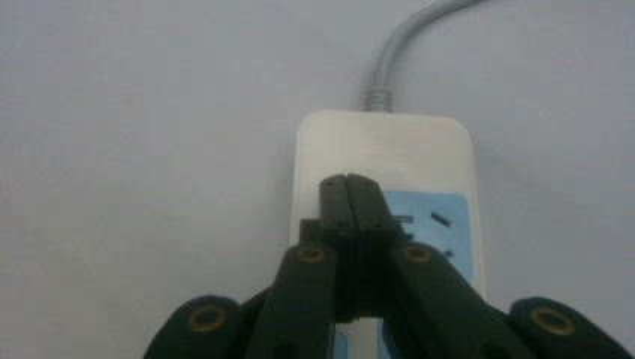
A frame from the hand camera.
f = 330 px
(1) How distant is point 160,286 from point 602,283?
Options: 43.9 centimeters | 29.3 centimeters | 65.9 centimeters | 19.5 centimeters
Solution: 19.5 centimeters
(2) What's the z-distance of point 563,275 from the camera?
Options: 45.8 centimeters | 14.5 centimeters | 25.8 centimeters
Solution: 14.5 centimeters
(3) Give an estimate of the distance between point 544,135 and point 153,96.
Options: 6.9 centimeters | 19.8 centimeters | 4.1 centimeters | 11.7 centimeters
Solution: 19.8 centimeters
(4) Depth estimate for point 602,283, please.
Options: 14.5 centimeters | 30.7 centimeters
Solution: 14.5 centimeters
(5) What is the depth value of point 544,135?
Options: 43.9 centimeters | 10.0 centimeters | 26.8 centimeters | 16.4 centimeters
Solution: 16.4 centimeters
(6) Where along the depth axis is point 160,286, counting from the camera?
Options: 13.9 centimeters | 28.3 centimeters
Solution: 13.9 centimeters
